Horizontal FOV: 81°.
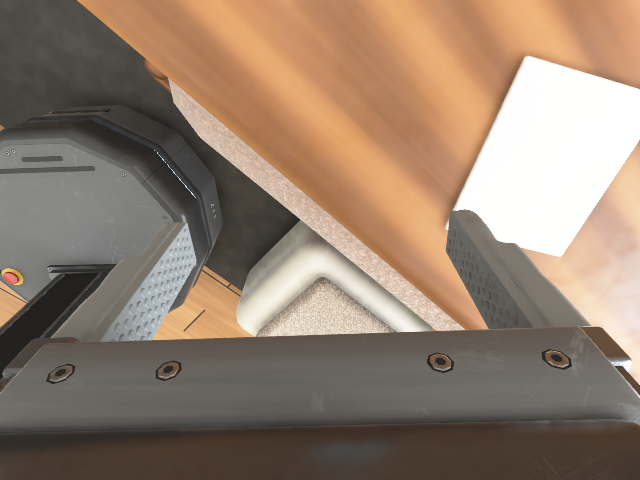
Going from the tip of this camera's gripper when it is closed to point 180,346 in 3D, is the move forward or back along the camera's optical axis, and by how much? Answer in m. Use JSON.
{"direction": "back", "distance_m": 0.088}

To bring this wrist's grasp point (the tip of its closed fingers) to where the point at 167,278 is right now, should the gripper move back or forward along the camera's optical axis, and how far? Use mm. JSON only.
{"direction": "back", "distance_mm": 24}

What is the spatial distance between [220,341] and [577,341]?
0.227 feet

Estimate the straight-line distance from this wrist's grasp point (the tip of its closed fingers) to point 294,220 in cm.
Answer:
92.5

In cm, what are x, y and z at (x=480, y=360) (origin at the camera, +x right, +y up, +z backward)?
(2.9, -2.2, -6.9)

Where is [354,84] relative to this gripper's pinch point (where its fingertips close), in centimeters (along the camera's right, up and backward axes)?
(1.9, 7.9, -3.2)

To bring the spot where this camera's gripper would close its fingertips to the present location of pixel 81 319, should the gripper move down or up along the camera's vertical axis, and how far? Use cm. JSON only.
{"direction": "down", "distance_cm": 2.4}

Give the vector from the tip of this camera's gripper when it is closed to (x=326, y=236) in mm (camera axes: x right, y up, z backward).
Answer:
(12, 4, -475)

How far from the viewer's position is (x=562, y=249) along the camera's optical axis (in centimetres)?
23.8

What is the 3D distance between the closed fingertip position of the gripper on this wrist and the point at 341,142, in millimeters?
71

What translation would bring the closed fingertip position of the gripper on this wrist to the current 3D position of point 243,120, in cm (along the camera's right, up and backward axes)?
(-4.1, 6.4, -4.2)

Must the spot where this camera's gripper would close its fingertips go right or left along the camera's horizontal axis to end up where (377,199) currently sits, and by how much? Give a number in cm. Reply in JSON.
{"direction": "right", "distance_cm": 3.5}

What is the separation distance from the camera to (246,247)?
1.132 meters

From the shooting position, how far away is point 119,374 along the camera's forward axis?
0.232 ft

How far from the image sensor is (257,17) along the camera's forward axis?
0.596 ft

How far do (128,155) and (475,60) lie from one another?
721 millimetres

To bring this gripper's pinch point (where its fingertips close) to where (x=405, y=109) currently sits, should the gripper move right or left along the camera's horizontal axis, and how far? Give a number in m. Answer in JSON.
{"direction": "right", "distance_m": 0.046}

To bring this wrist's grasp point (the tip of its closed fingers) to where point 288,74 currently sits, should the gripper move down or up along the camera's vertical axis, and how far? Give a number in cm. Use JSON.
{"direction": "up", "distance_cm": 8.3}

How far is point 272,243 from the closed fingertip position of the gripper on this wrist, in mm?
970

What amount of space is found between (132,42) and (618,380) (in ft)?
0.755
